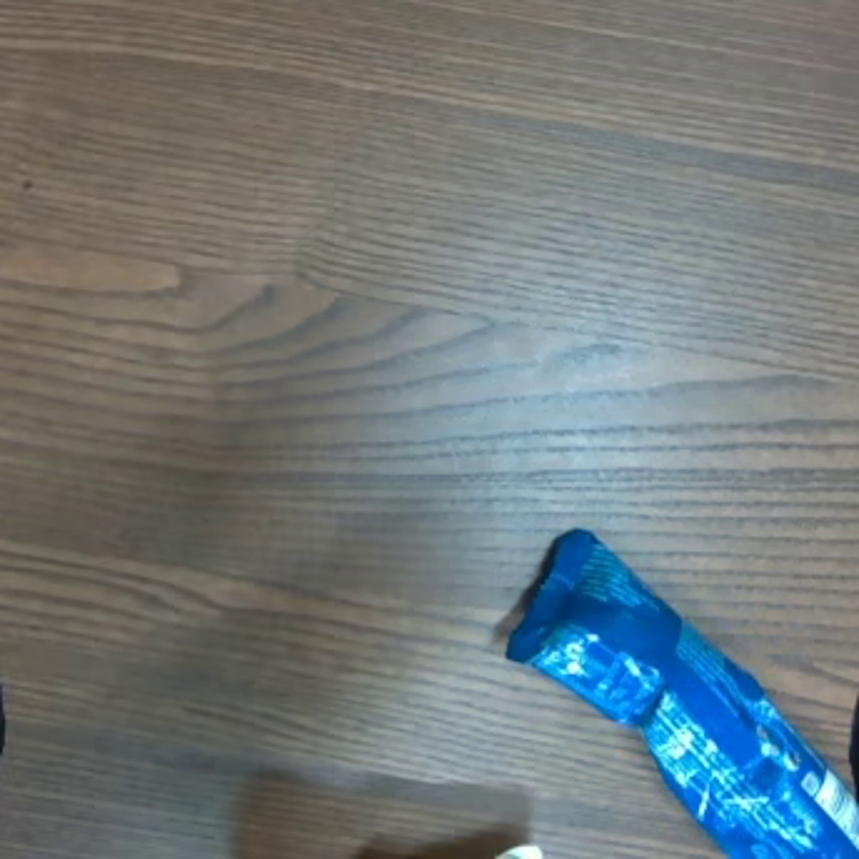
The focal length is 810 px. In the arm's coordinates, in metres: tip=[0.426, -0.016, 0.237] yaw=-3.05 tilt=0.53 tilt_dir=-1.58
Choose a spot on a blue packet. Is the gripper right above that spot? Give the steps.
Blue packet: pixel (600, 635)
Spot straight below the gripper: (379, 536)
Error right in the image ≈ 0.084 m
Error up in the image ≈ -0.034 m
Image right, in the arm's axes = (cos(yaw), sin(yaw)) = (cos(-3.05), sin(-3.05)) = (-0.996, -0.091)
Image up, in the arm's axes = (-sin(yaw), cos(yaw)) = (0.091, -0.996)
Move = error right · image right + error up · image up = 0.084 · (-0.996, -0.091) + (-0.034) · (0.091, -0.996) = (-0.087, 0.026) m
Goal = tip + move = (0.426, -0.016) + (-0.087, 0.026) = (0.339, 0.010) m
Length of the move = √((-0.087)² + 0.026²) = 0.091 m
Lined up (within 0.02 m)? 0.091 ≥ 0.02, so no
